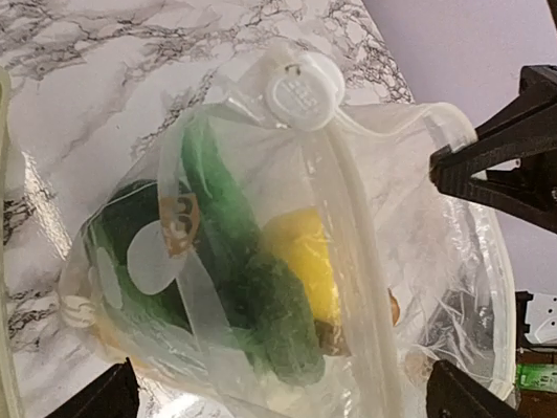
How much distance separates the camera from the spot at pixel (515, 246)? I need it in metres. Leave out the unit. 0.597
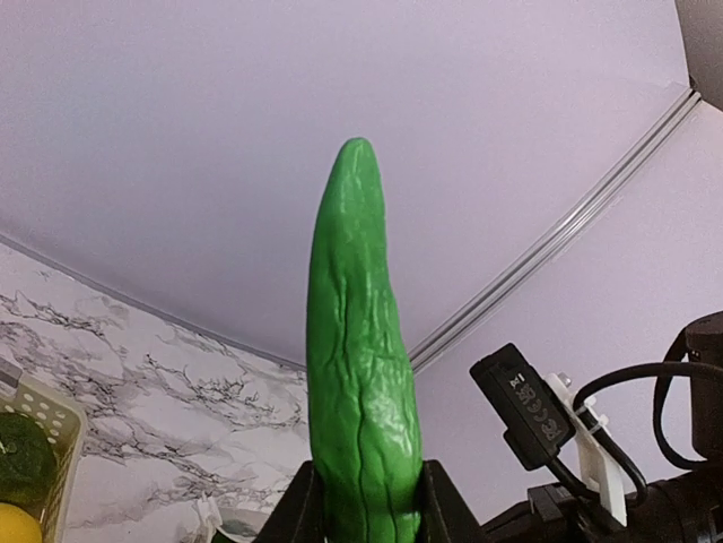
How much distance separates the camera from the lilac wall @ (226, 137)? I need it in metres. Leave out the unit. 0.386
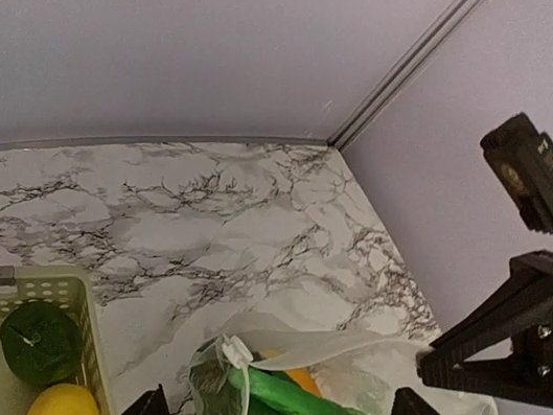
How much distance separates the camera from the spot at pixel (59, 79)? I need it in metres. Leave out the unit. 0.352
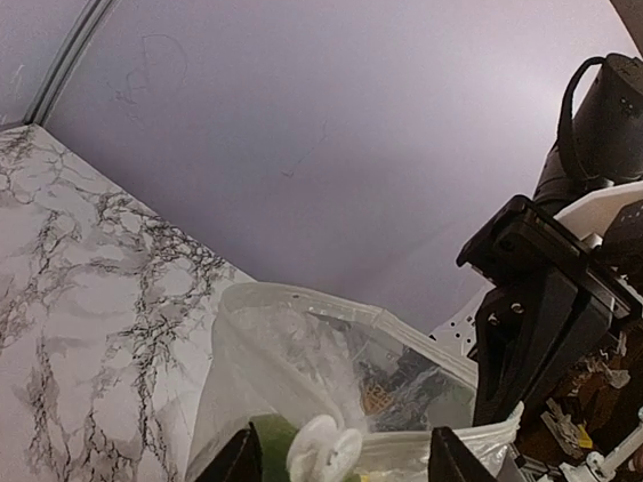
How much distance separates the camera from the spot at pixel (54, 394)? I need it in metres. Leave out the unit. 0.245
